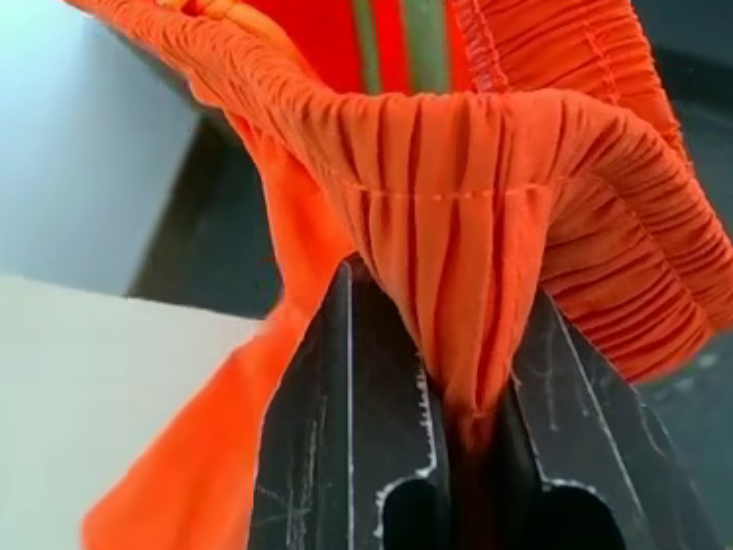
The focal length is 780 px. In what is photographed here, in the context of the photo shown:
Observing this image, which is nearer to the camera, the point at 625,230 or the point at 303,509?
the point at 303,509

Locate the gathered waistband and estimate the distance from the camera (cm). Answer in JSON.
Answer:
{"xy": [537, 10], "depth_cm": 12.3}

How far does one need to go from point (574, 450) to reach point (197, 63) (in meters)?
0.064

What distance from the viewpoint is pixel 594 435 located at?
6.3cm

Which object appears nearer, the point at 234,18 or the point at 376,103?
the point at 376,103

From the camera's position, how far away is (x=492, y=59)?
12.5cm

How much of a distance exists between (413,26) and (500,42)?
0.138 feet

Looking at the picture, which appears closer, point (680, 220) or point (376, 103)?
point (376, 103)

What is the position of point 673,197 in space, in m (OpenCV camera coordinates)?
(0.035, -0.009, 0.088)

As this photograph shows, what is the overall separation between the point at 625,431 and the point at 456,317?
0.053ft

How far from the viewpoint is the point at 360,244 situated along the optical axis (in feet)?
0.230

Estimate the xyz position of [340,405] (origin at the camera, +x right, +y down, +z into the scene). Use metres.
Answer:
(-0.002, 0.011, 0.064)

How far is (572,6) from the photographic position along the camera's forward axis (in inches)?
4.80

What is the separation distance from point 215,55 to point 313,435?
0.046 m

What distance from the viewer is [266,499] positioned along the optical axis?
0.201ft

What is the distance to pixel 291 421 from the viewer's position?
0.213 feet

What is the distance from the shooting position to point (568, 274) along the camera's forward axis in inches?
3.83

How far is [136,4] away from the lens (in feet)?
0.347
